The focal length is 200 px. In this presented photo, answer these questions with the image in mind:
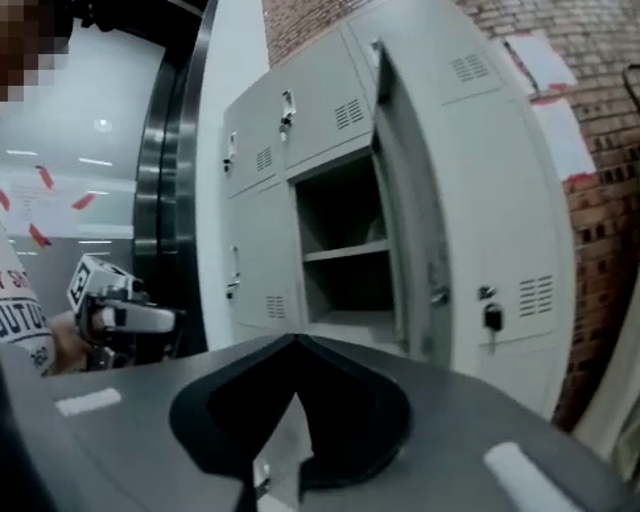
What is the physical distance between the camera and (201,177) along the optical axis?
65.5 centimetres

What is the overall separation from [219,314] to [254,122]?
710 millimetres

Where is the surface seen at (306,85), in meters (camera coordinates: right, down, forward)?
(-0.031, -0.498, 0.464)

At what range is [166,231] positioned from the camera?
1.953 feet

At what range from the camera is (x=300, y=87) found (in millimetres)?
478

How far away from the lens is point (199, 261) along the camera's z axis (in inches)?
24.88

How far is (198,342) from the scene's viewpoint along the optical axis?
57.7 centimetres

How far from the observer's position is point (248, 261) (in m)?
0.614

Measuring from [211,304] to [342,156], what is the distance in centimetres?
64.0

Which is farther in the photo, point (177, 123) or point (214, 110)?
point (214, 110)

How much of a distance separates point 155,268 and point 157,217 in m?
0.210

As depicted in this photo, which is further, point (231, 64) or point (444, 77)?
point (231, 64)

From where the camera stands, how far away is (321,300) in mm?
627

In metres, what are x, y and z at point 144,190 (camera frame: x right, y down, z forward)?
(-0.708, -0.254, 0.609)

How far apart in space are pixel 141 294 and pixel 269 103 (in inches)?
26.10

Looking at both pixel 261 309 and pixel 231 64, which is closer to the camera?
pixel 261 309

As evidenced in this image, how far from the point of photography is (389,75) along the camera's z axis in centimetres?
19.5
